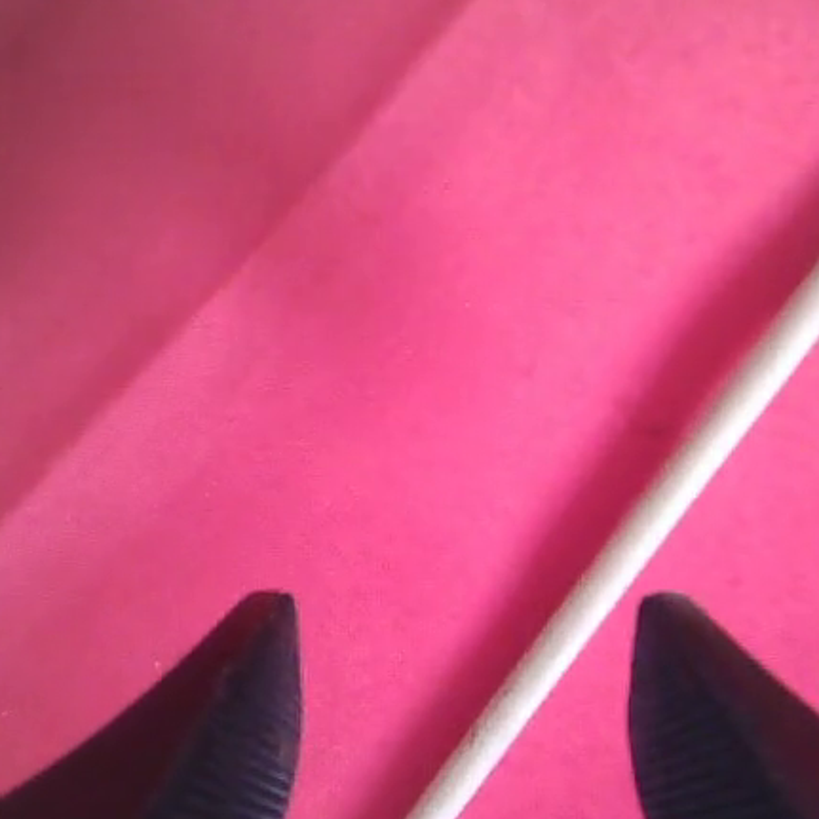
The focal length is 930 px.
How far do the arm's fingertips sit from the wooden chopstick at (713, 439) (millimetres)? 61 mm
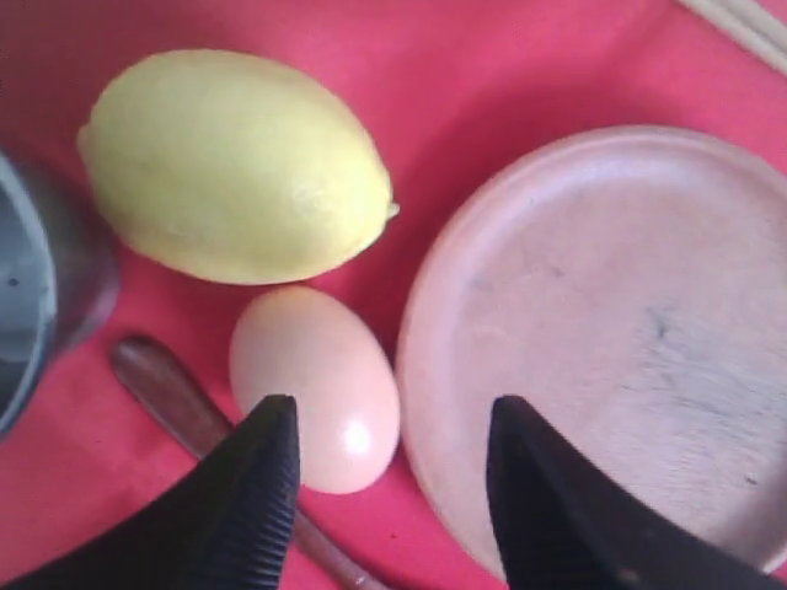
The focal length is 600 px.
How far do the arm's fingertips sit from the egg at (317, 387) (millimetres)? 33 mm
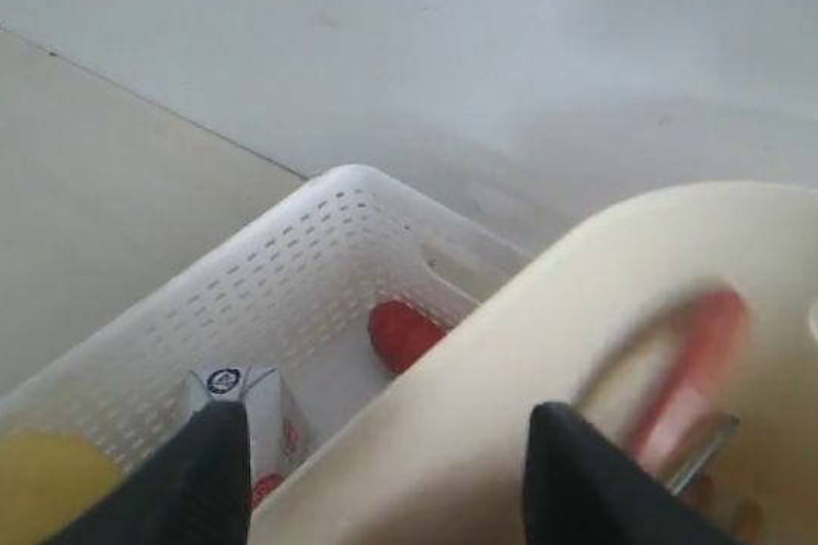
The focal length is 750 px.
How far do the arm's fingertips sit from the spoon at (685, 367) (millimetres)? 153 mm
